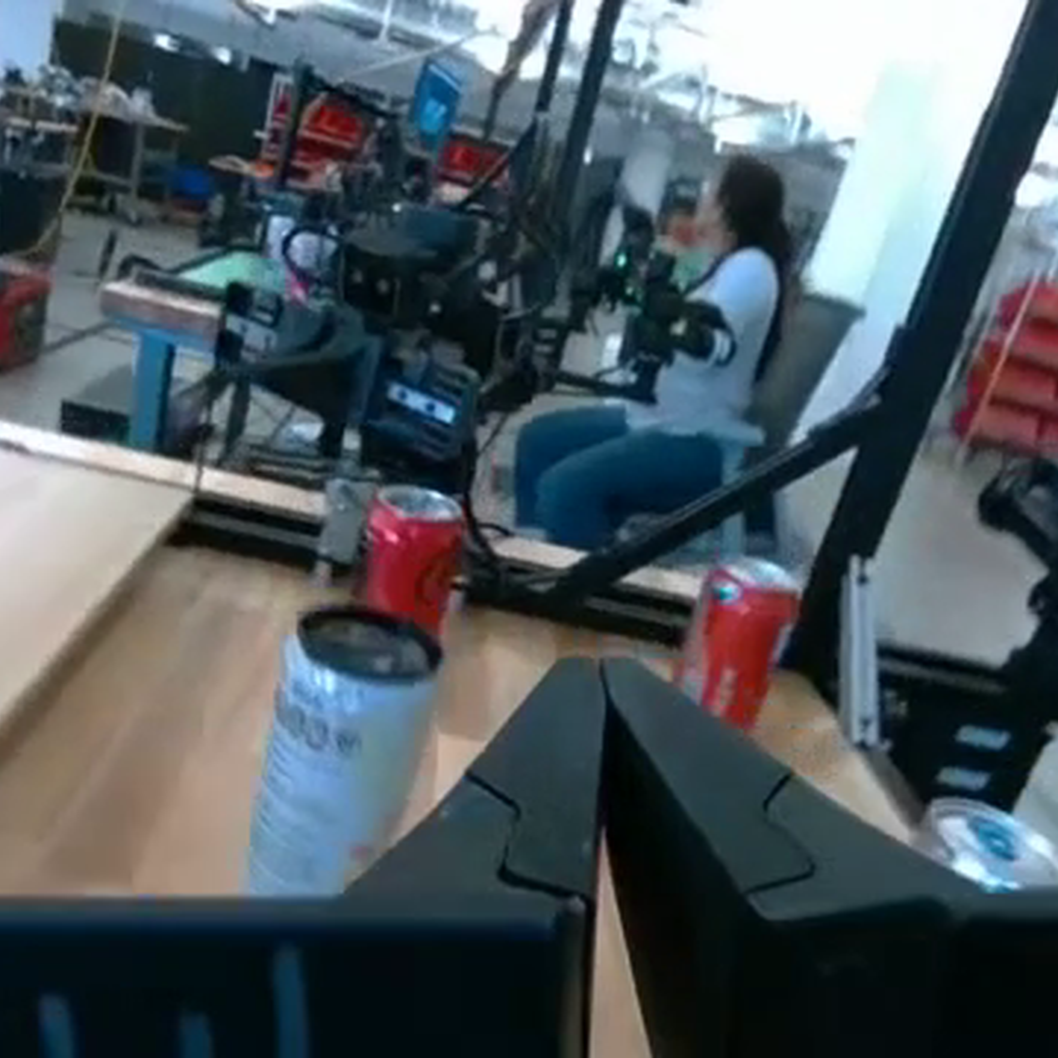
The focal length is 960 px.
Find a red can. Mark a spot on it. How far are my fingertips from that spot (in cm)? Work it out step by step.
Where the fingertips would meet: pixel (603, 704), depth ~ 11.0 cm
Red can: pixel (753, 592), depth ~ 61.5 cm
Forward = object depth - fingertip depth = 61.5 - 11.0 = 50.5 cm
Right of the fingertips ~ 14.4 cm
Down from the fingertips ~ 1.6 cm
Straight-line distance = sqrt(forward**2 + right**2 + down**2) = sqrt(50.5**2 + 14.4**2 + 1.6**2) = 52.5 cm
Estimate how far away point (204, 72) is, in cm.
404.5
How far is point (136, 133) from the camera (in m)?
4.135
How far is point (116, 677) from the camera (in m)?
0.552
